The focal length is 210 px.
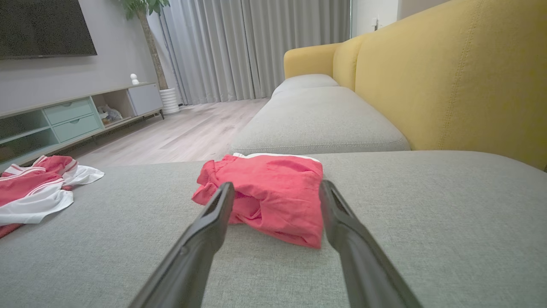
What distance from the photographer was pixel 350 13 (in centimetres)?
289.6

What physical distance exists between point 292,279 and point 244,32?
12.400 feet

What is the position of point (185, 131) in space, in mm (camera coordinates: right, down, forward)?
(-910, -404, 2163)

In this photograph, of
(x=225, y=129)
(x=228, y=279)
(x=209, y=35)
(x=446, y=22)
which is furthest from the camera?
(x=209, y=35)

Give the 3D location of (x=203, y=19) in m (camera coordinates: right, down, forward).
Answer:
(-1.082, -2.344, 3.197)

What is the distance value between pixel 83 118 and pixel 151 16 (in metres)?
2.295

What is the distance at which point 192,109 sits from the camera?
129.73 inches

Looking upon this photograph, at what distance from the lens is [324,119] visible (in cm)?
71.4

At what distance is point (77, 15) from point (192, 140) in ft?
5.943

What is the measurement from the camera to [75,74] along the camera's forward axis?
81.78 inches

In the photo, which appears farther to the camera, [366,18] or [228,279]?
[366,18]

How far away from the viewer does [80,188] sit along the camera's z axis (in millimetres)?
423

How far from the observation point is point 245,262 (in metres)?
0.215

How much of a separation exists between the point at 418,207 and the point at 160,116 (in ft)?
11.581

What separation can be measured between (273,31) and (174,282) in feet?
12.354

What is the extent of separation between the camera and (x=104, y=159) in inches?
67.12

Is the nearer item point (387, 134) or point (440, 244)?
point (440, 244)

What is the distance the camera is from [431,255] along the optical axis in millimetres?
201

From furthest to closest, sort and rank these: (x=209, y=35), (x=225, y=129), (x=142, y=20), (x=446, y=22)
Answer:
(x=209, y=35) > (x=142, y=20) > (x=225, y=129) > (x=446, y=22)

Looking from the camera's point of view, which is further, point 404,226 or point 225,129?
point 225,129

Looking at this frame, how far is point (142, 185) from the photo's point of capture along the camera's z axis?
1.301 ft

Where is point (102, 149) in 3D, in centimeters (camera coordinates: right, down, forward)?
(-162.3, -20.6, 195.9)

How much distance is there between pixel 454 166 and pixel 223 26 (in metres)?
3.776
